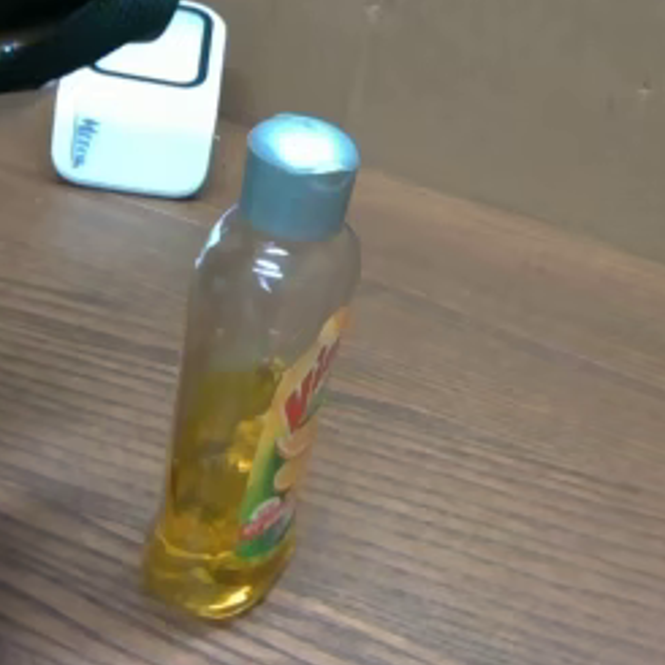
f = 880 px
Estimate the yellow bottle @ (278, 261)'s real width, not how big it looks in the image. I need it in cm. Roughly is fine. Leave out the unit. 4
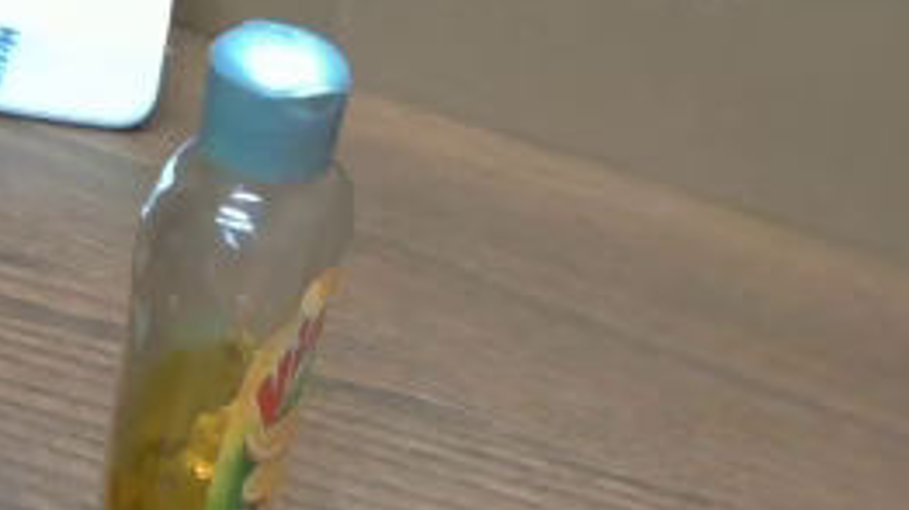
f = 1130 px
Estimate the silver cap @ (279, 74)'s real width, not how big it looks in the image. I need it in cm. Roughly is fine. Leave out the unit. 3
